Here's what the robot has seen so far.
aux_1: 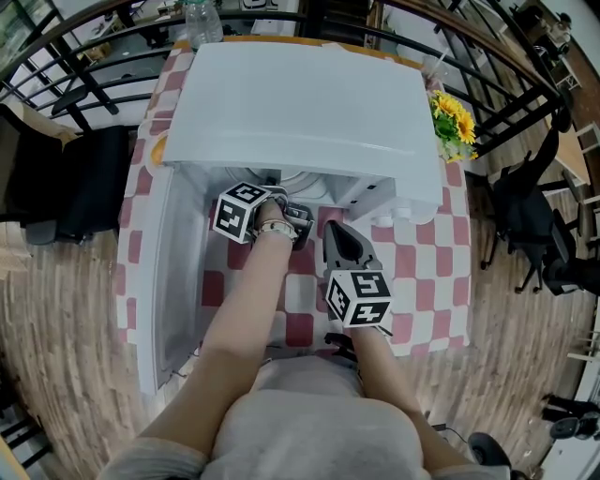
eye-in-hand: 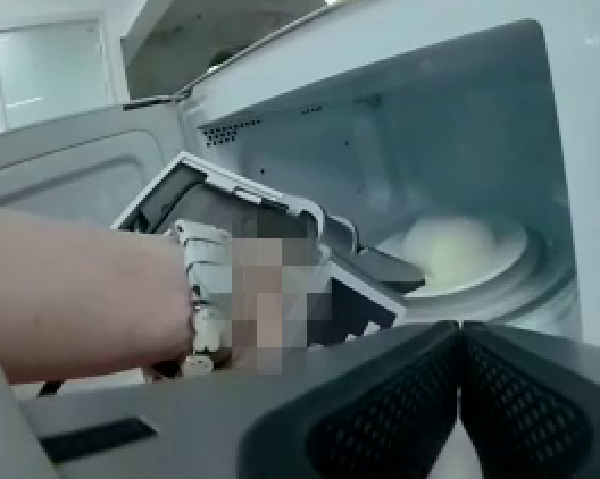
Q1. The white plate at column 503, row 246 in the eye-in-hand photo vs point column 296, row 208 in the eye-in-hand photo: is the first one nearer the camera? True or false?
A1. False

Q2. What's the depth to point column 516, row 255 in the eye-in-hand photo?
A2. 23.8 centimeters

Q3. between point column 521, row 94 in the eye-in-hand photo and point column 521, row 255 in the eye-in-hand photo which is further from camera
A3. Point column 521, row 94 in the eye-in-hand photo

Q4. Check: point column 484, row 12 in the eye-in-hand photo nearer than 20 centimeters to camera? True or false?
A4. True

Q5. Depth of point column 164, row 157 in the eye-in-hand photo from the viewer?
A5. 29.7 centimeters

